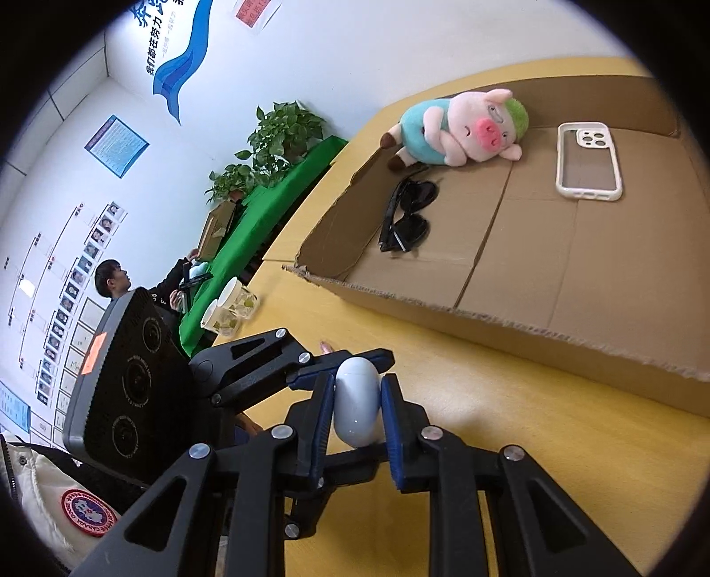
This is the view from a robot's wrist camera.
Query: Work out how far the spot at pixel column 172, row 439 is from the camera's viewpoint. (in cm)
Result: Roughly 10.5 cm from the viewpoint.
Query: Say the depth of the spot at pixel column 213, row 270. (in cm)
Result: Looks like 114.6 cm.
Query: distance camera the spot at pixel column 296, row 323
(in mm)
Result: Estimated at 401 mm.
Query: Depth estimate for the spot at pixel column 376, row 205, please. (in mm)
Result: Approximately 368 mm.
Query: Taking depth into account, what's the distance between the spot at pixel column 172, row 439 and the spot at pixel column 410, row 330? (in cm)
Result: Close to 21.7 cm.
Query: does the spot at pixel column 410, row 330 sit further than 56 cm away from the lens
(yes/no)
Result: no
